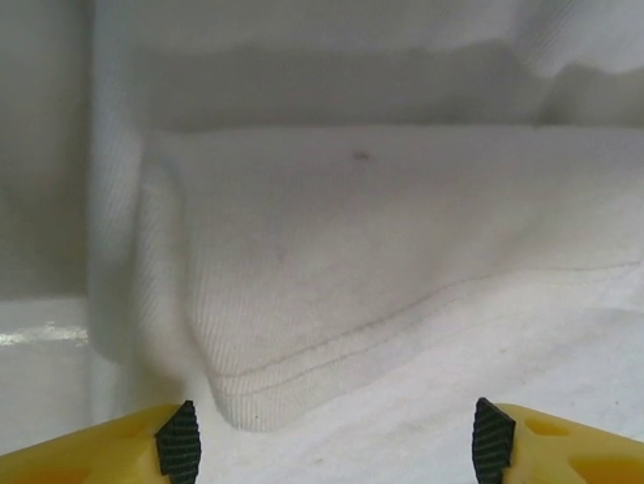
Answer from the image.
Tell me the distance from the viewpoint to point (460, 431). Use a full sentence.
The distance between the lens and point (460, 431) is 17.5 cm.
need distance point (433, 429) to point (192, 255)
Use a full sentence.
Taking depth into account, point (433, 429) and point (192, 255) are 11.7 cm apart.
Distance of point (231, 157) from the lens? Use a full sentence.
In this image, the depth of point (231, 157) is roughly 8.1 cm.
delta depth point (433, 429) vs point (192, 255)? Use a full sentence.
The depth offset of point (433, 429) relative to point (192, 255) is 8.3 cm.
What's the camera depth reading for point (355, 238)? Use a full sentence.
The camera is separated from point (355, 238) by 9.2 cm.
